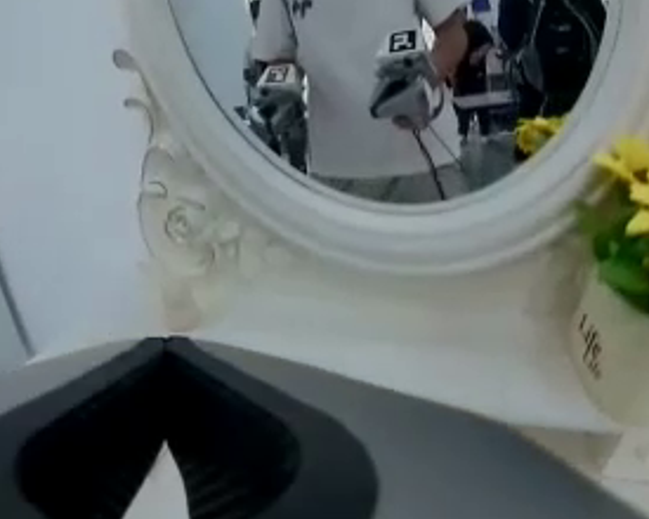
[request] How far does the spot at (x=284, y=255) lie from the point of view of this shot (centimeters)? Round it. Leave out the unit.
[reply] 41
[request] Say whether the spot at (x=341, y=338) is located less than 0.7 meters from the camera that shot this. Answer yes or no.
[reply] yes
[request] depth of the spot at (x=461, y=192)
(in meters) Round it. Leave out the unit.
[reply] 0.38
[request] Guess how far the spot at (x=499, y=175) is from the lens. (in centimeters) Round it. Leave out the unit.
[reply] 35
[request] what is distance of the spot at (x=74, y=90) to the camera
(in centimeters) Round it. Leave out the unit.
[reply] 43
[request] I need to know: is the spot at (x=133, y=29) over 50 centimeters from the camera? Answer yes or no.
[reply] no
